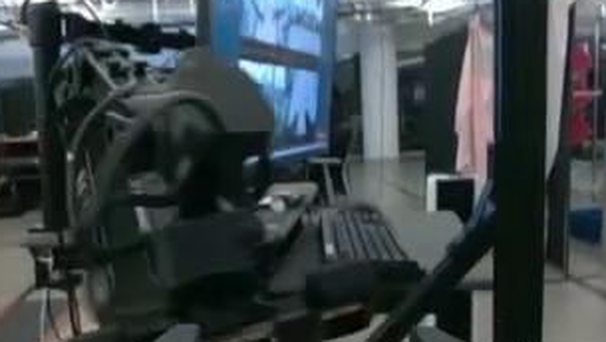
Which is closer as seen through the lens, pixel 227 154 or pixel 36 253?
pixel 227 154

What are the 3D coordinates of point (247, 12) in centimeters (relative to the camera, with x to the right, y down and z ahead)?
(-8.7, -23.8, 100.5)

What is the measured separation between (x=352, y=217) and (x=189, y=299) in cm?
97.9

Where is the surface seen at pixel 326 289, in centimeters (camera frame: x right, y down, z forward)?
(1.3, 6.7, 36.3)

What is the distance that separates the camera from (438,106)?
4.575 m

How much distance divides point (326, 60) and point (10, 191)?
4.201m

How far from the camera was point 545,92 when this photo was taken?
0.575 metres

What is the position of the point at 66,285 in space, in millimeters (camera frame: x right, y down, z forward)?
(-439, 211, 1147)

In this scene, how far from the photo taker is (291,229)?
1086mm

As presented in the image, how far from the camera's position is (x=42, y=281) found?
112.5cm

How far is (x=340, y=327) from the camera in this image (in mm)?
394

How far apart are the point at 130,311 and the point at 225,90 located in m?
0.137

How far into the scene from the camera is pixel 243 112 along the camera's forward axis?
0.368 m

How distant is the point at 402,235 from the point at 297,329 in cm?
86.7

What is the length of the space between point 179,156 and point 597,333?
318.7 cm

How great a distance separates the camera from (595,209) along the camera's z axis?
4552 millimetres

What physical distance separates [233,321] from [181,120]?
11.5 centimetres

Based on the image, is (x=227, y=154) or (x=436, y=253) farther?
(x=436, y=253)

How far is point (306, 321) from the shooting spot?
360 mm

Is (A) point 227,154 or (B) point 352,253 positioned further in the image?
(B) point 352,253

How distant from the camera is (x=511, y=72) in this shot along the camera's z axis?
1.882 feet
